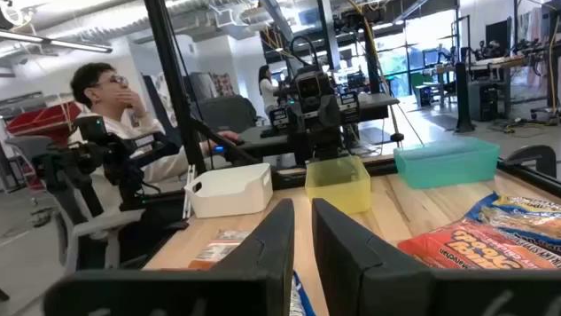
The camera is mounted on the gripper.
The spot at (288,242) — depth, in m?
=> 0.073 metres.
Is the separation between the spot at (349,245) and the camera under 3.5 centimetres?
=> No.
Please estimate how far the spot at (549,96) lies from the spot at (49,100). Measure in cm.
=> 642.9 centimetres.
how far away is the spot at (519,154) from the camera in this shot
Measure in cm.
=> 59.0 centimetres.
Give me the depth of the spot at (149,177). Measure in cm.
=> 99.3 centimetres.
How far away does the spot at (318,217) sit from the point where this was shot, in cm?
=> 9.0 centimetres.
